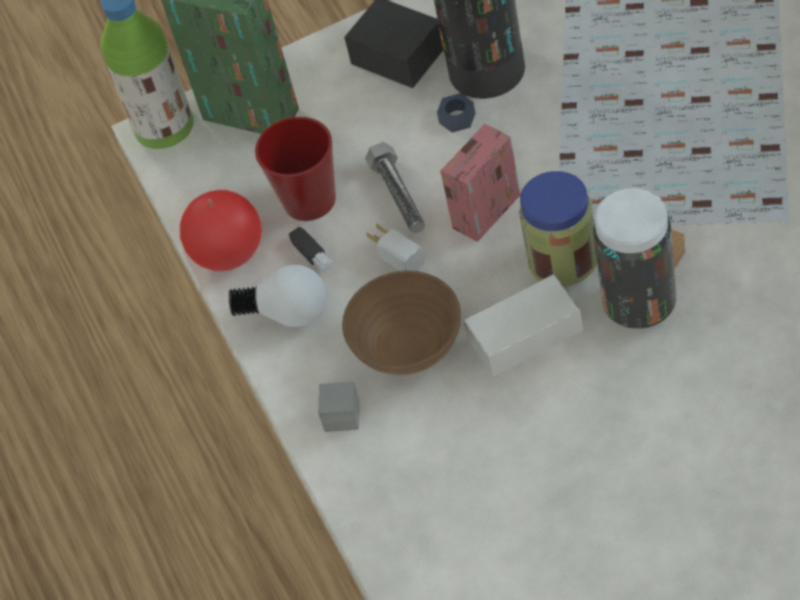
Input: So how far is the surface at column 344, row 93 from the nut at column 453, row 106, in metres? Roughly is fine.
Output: 0.1 metres
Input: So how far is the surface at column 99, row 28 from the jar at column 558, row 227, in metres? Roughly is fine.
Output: 1.6 metres
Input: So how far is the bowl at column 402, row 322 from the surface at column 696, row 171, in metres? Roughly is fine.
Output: 0.3 metres
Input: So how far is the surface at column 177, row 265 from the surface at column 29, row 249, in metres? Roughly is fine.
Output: 0.2 metres
